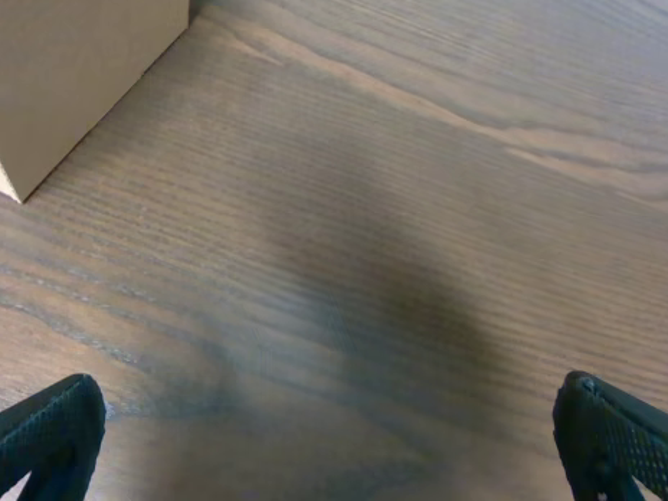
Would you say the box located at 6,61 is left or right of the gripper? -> left
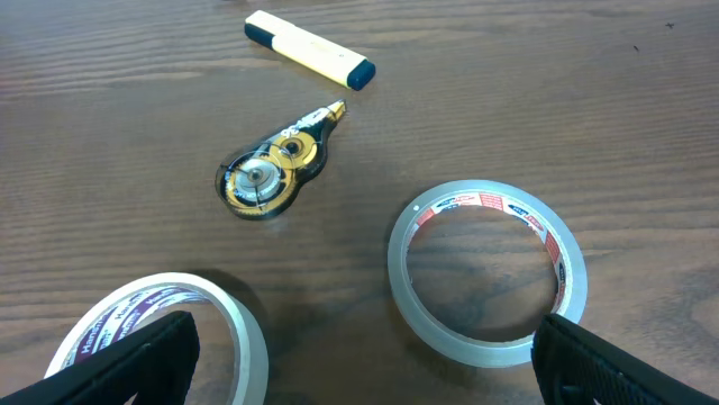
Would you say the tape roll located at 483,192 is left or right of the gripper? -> right
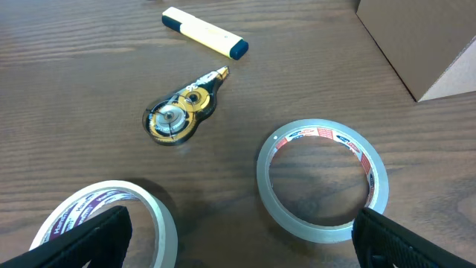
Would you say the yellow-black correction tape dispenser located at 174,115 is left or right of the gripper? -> left
